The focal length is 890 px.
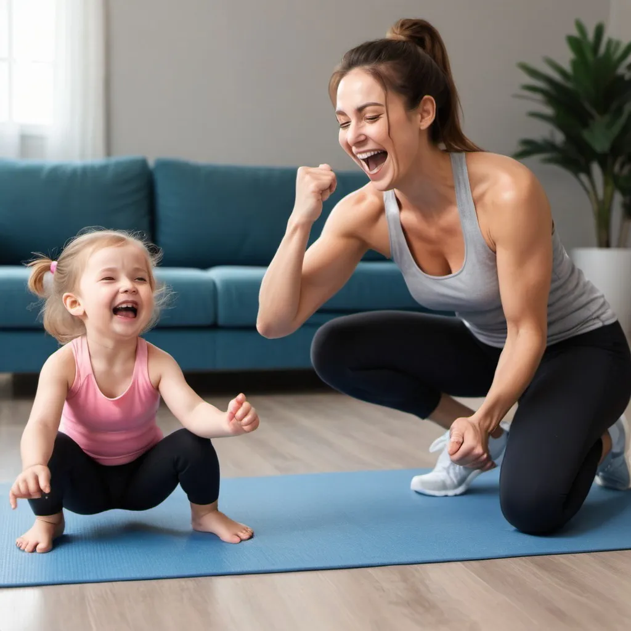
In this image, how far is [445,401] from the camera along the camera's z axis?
197cm

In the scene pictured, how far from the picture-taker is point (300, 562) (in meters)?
1.40

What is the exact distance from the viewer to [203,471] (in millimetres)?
1501

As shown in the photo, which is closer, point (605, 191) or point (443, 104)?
point (443, 104)

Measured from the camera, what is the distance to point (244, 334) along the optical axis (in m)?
3.10

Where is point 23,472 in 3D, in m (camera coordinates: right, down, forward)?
(-0.44, 0.24, 1.34)

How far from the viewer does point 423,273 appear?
172 centimetres

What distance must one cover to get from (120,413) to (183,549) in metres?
0.25

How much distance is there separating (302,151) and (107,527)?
3.20 meters

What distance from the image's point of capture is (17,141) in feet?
13.2

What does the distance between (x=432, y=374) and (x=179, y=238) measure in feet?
6.52

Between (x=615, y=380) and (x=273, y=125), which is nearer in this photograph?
(x=615, y=380)

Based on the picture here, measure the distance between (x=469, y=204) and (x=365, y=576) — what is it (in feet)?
2.29

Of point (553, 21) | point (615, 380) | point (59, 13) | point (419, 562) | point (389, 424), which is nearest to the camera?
point (419, 562)

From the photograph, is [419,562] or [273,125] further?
[273,125]

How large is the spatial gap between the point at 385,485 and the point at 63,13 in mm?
3036

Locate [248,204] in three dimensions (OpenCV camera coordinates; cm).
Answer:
(-28, -47, 373)

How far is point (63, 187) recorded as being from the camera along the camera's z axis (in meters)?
3.54

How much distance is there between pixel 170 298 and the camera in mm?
2957

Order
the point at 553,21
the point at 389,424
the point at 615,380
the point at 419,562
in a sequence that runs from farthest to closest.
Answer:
the point at 553,21 > the point at 389,424 > the point at 615,380 > the point at 419,562

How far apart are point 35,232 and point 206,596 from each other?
2.52 metres

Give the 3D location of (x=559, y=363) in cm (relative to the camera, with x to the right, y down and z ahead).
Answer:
(48, 10, 174)

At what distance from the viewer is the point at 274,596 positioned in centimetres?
127
